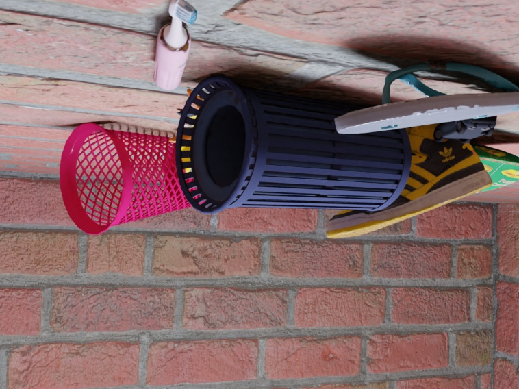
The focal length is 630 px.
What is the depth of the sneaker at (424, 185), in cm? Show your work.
Edges: (325, 225), (483, 165)
Actual span across the view ~ 22.9 cm
Span in the image = sqrt((483 - 325)**2 + (225 - 165)**2) = 169 px
Depth = focal length * actual span / span in the image = 630 * 22.9 / 169 = 85.4 cm
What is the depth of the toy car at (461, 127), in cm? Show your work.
Edges: (433, 134), (494, 126)
Actual span across the view ~ 7.6 cm
Span in the image = sqrt((494 - 433)**2 + (134 - 126)**2) = 62 px
Depth = focal length * actual span / span in the image = 630 * 7.6 / 62 = 77.2 cm
